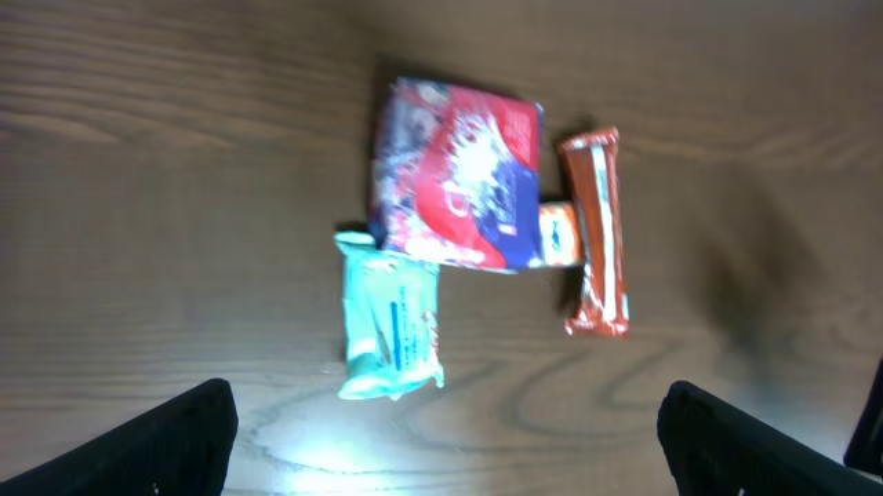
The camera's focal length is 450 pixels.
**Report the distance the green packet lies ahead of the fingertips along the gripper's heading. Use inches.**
8.3 in

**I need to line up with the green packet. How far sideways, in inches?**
Left by 1.5 in

